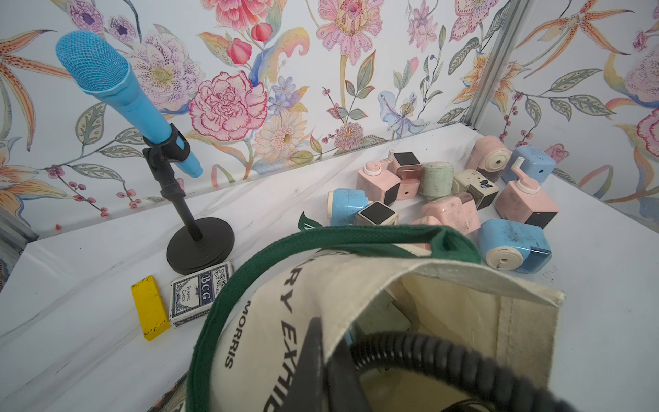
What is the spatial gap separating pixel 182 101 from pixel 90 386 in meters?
0.414

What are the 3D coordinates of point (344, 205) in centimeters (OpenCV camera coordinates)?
(2.8, 0.7, 37.8)

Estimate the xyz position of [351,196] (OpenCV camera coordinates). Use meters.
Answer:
(0.041, -0.006, 0.385)

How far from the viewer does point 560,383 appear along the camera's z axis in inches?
11.08

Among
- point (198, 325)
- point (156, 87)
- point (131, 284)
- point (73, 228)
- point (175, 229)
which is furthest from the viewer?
point (73, 228)

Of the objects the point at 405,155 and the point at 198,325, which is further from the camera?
the point at 405,155

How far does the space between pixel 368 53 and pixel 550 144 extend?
0.543 meters

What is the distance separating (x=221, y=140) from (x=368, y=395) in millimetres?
490

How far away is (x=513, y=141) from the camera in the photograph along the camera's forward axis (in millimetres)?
700

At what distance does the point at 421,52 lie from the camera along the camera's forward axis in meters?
0.575

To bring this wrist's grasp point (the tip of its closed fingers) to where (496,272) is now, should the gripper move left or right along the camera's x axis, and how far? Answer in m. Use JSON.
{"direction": "right", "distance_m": 0.075}

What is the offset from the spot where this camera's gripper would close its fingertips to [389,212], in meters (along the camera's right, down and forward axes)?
(0.098, -0.034, 0.266)

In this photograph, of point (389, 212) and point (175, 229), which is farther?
point (175, 229)

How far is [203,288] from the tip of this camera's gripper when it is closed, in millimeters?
320

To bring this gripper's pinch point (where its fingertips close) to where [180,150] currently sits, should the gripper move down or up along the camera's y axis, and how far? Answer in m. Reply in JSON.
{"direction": "up", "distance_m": 0.117}

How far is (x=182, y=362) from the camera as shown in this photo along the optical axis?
0.976 ft

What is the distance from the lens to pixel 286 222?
1.504 feet

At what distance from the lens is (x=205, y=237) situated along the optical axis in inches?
16.11

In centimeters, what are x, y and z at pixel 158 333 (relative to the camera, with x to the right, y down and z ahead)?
(-23.3, 17.2, 31.9)

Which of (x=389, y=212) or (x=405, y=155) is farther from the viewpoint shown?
(x=405, y=155)

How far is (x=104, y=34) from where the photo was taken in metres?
0.344

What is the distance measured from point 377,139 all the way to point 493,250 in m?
0.416

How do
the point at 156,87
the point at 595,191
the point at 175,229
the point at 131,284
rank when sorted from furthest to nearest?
1. the point at 595,191
2. the point at 175,229
3. the point at 156,87
4. the point at 131,284

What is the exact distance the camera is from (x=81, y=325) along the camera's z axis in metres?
0.329

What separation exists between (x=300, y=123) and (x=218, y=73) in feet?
0.629

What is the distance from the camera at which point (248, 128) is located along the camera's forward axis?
1.665ft

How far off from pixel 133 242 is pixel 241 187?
0.710ft
